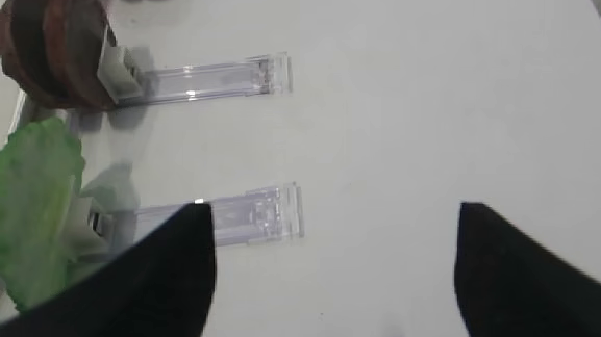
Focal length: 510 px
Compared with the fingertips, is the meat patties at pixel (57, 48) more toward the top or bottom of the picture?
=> Top
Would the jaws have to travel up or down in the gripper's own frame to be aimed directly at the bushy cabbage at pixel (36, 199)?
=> Down
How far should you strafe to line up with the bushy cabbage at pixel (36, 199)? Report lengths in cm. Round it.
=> Left by 16 centimeters
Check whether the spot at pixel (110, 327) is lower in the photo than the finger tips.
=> Yes
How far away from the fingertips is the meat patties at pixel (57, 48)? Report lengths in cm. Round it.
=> 29 centimeters
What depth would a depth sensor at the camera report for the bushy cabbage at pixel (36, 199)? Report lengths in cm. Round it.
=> 28 centimeters
